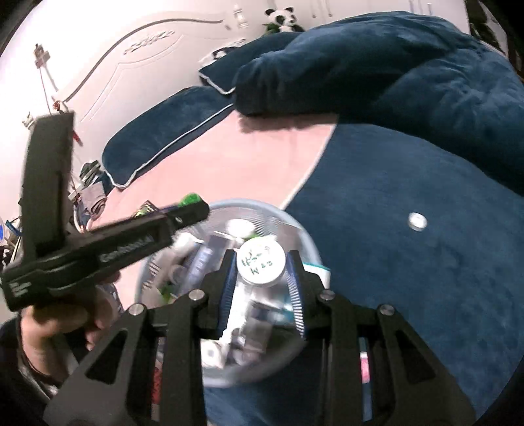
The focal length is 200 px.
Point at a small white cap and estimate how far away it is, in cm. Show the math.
Position in the image: (261, 258)
Opposite edges: (237, 263), (285, 259)
Span in the image = sqrt((285 - 237)**2 + (263 - 259)**2) = 48 px
Real span ~ 2.8 cm
Depth = focal length * real span / span in the image = 200 * 2.8 / 48 = 11.7 cm
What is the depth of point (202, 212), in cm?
17.6
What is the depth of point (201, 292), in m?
0.082
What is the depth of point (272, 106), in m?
0.504
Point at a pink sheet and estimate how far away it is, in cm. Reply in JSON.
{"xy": [264, 160], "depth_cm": 48.7}
